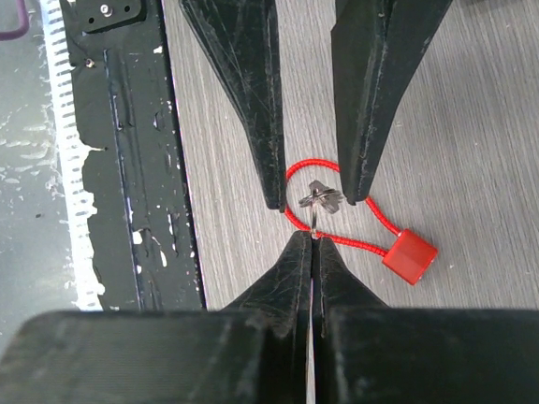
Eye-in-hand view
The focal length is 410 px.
The red lock at <408, 259> has a width of 2.9 centimetres.
From the lens, the red lock at <408, 259> is about 30.9 centimetres away.
